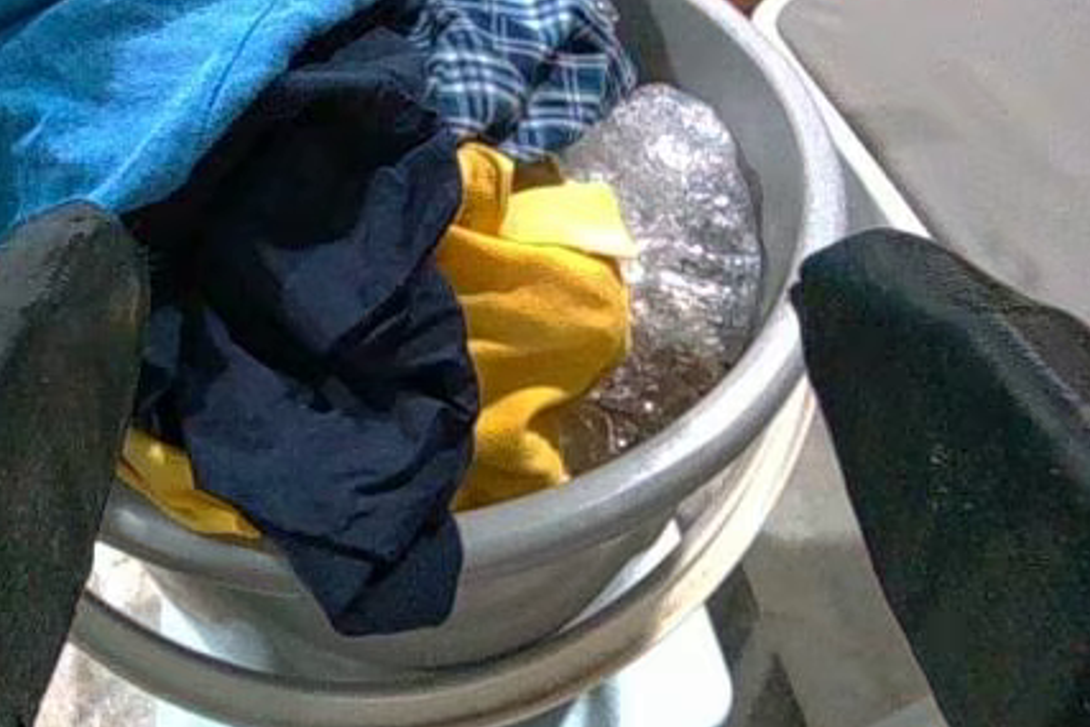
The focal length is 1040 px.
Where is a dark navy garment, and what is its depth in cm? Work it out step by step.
Pixel: (307, 371)
Opposite edges: (281, 78), (321, 604)
Size in the image = sqrt((321 - 281)^2 + (604 - 78)^2) = 528 px
Physical size: about 12.7 cm
Depth = focal length * physical size / size in the image = 1040 * 12.7 / 528 = 25.0 cm
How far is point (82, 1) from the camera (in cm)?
25.4
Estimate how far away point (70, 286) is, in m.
0.08
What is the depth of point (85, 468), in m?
0.09
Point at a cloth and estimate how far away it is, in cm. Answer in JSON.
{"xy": [529, 65], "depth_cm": 34.6}
